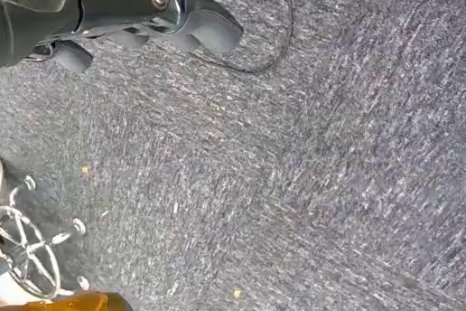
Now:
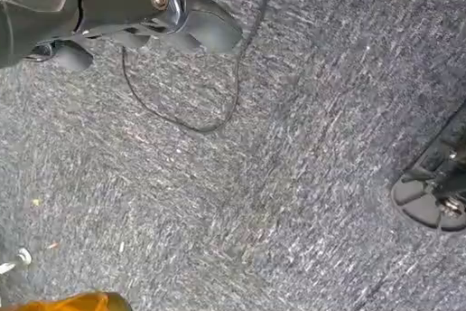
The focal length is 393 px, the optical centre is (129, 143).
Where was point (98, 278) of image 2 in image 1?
[154, 242]
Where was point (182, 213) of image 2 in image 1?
[238, 166]
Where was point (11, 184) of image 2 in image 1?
[59, 155]
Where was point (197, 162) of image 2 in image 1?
[251, 107]
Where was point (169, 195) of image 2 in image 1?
[222, 148]
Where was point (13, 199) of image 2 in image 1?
[63, 169]
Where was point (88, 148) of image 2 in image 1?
[132, 107]
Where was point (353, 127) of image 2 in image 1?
[437, 43]
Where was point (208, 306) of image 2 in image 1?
[272, 263]
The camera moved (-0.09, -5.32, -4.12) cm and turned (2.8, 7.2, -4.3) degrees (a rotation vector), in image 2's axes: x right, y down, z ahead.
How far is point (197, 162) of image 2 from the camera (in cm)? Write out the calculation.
In image 1: (251, 107)
Lens distortion: small
Corrected for the turn = (251, 107) rotated by (-2.8, -7.2, 4.3) degrees = (200, 134)
Shift in y = 134 - 162 = -28 px
Pixels from centre = 134 - 143 = -9 px
Depth = (focal length · move down - pixels from centre · move ahead) / shift = (393 · (-5.32) - (-9) · (-4.12)) / (-28) = (-2090.76 - 37.08) / (-28) = -2127.84 / (-28) = 76.0 cm
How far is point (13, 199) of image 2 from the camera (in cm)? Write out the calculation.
In image 1: (63, 169)
Lens distortion: small
Corrected for the turn = (63, 169) rotated by (-2.8, -7.2, 4.3) degrees = (8, 182)
Shift in y = 182 - 199 = -17 px
Pixels from centre = 182 - 143 = 39 px
Depth = (focal length · move down - pixels from centre · move ahead) / shift = (393 · (-5.32) - 39 · (-4.12)) / (-17) = (-2090.76 - (-160.68)) / (-17) = -1930.08 / (-17) = 113.5 cm
